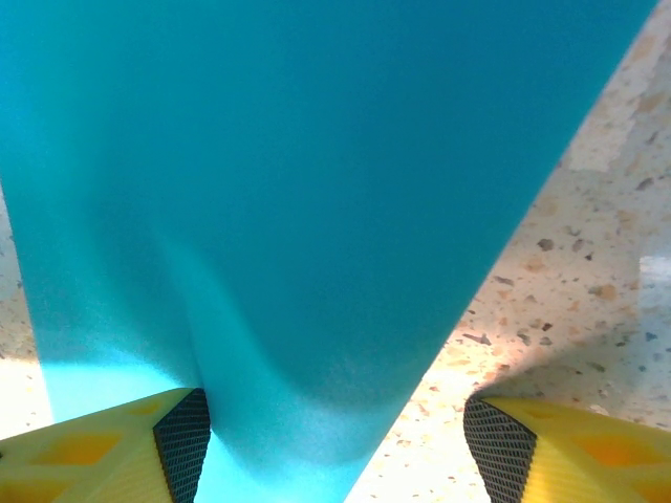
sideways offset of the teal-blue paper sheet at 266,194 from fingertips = left 0.5 inches
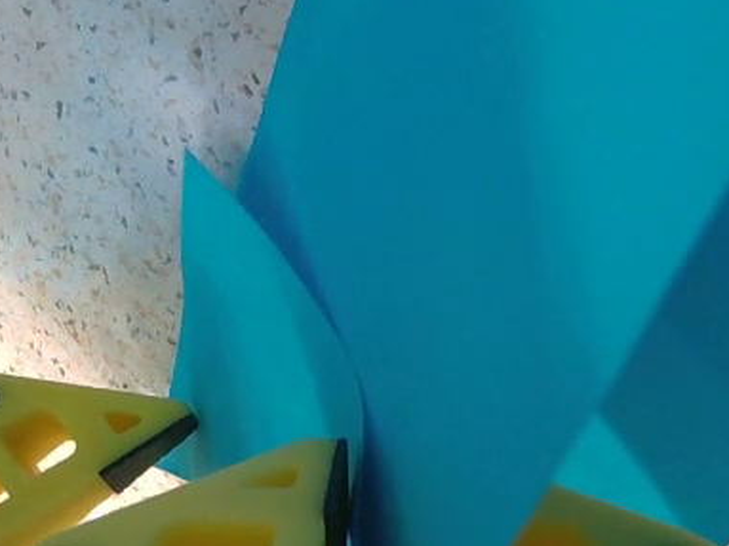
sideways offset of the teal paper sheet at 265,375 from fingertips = left 0.7 inches
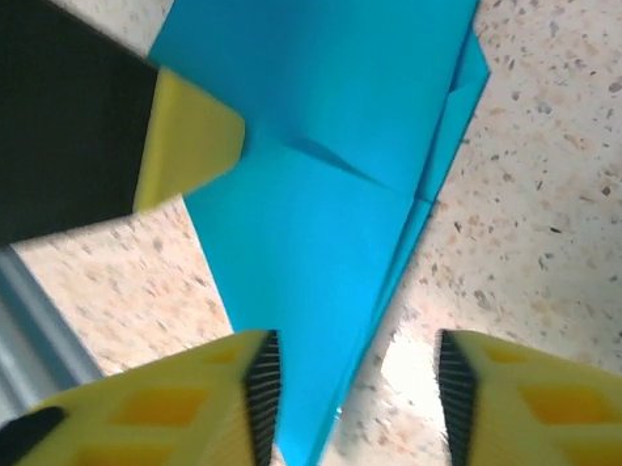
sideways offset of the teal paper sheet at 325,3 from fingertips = left 0.4 inches
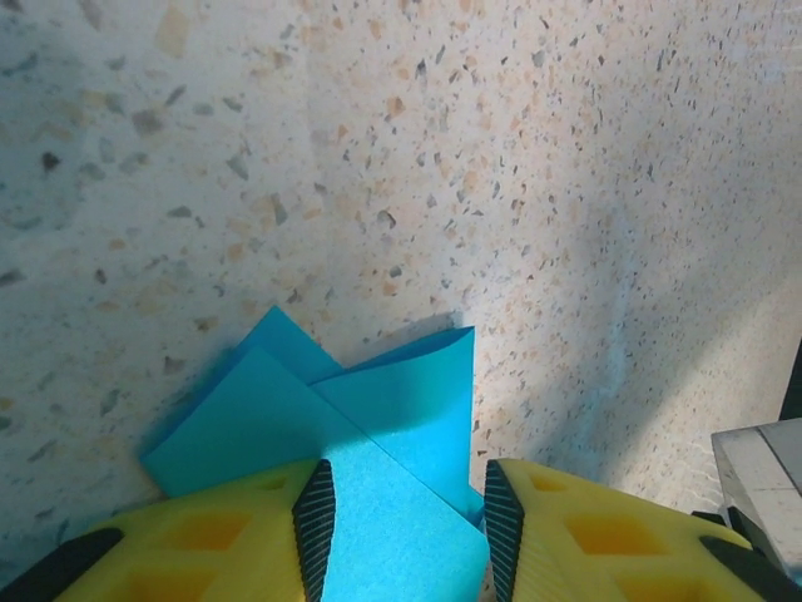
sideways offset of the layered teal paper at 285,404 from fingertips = left 0.8 inches
